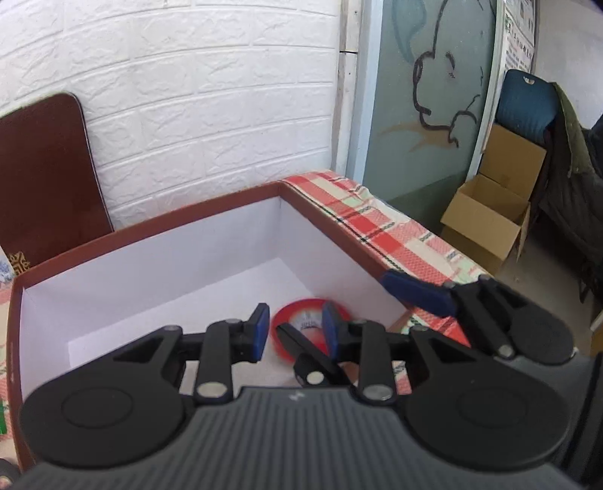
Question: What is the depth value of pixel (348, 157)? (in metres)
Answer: about 0.628 metres

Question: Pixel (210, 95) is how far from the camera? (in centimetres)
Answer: about 39.2 centimetres

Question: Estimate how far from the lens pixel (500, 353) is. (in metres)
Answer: about 0.101 metres

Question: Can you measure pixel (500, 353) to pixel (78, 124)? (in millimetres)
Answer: about 478 millimetres

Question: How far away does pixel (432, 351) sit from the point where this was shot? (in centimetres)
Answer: about 7.5 centimetres

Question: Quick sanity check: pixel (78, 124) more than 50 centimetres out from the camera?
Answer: no

